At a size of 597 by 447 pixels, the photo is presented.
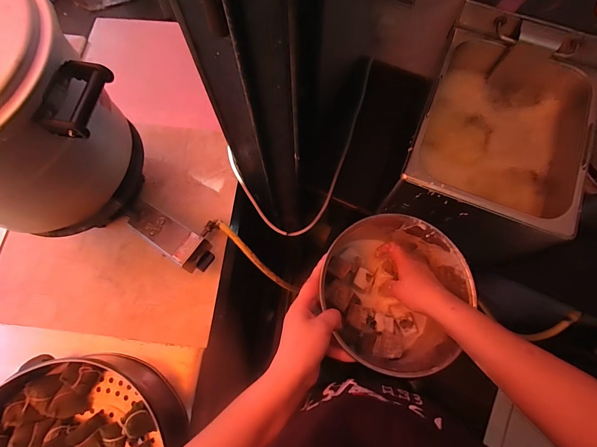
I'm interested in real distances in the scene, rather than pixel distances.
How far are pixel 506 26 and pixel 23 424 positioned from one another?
4.014ft

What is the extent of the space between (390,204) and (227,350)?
59.1 cm

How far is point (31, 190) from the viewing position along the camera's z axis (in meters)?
0.53

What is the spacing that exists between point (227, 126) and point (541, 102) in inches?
24.01

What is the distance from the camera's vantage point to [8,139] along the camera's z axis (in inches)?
16.90

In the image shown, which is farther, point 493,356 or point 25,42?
point 25,42

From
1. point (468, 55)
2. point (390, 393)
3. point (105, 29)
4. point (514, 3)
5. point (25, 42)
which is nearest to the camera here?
point (390, 393)

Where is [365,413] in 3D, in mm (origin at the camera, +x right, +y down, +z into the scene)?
(56, 159, 266)

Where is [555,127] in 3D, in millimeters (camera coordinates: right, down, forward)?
(482, -179, 599)

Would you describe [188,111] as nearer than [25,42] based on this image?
No

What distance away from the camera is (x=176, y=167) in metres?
0.92

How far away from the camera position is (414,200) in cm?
55.6

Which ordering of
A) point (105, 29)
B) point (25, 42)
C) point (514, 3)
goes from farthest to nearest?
point (105, 29) → point (514, 3) → point (25, 42)

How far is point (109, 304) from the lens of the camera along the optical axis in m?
0.81

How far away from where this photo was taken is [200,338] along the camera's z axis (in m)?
0.79

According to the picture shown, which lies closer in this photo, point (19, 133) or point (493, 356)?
point (493, 356)

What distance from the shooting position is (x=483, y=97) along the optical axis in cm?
60.3

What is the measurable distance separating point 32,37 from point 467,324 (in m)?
0.67

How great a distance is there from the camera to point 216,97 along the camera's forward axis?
1.773 feet

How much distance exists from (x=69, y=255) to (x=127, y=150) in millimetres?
390

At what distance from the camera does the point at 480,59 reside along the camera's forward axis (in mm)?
632

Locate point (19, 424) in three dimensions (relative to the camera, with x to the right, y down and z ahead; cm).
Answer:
(-59.5, 43.0, 68.2)

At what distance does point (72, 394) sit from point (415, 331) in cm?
74.4
